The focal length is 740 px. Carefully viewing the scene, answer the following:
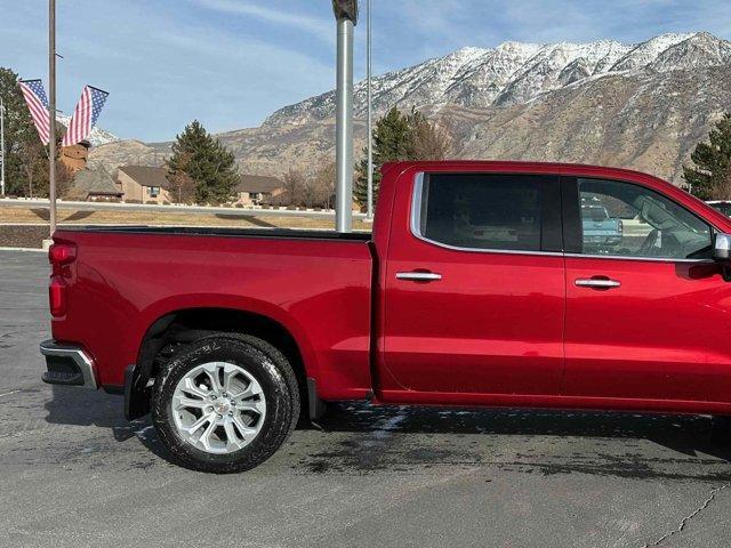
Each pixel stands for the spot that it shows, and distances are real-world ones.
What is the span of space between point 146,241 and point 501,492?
2.56 meters

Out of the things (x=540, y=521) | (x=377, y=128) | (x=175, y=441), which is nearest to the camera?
(x=540, y=521)

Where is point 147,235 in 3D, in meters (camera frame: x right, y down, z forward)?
(-1.33, -0.23, 4.50)

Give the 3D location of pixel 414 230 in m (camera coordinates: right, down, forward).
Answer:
(0.29, -0.26, 4.38)

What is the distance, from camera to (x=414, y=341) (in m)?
4.31

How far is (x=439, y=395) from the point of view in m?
4.42

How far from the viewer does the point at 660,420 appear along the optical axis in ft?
18.5

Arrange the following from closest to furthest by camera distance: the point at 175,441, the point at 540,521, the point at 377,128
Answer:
1. the point at 540,521
2. the point at 175,441
3. the point at 377,128

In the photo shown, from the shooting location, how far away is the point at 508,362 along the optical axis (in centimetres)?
428

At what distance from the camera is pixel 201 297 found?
4.36 meters

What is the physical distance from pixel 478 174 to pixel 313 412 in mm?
1766

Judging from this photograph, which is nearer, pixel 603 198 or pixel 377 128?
pixel 603 198

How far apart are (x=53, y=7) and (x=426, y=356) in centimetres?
2445

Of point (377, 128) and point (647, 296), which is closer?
point (647, 296)

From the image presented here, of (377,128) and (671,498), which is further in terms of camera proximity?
(377,128)

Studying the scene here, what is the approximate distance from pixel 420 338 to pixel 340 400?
68cm

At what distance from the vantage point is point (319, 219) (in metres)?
42.8

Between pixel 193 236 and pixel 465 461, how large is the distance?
2210mm

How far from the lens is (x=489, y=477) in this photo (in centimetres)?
440

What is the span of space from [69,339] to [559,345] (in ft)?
9.68

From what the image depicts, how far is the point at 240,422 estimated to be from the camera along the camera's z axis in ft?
14.6

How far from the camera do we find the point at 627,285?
4.20 meters

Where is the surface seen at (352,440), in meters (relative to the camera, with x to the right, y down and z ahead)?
(-0.09, 1.16, 5.16)
